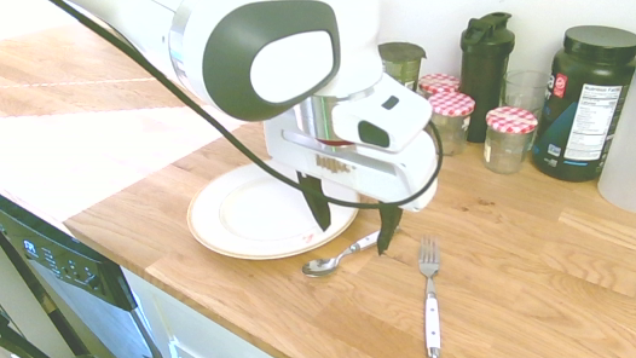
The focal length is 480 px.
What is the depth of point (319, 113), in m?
0.426
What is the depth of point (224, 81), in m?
0.318
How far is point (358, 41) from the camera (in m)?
0.385
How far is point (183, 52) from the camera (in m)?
0.332
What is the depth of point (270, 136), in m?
0.526
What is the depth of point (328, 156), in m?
0.497
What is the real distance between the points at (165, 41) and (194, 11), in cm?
3.9
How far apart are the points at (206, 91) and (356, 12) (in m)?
0.129
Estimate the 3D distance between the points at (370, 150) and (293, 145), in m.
0.112
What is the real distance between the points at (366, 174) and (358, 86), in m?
0.099
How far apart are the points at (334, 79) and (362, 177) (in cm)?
13.9
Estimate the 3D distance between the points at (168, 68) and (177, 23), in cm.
4.1
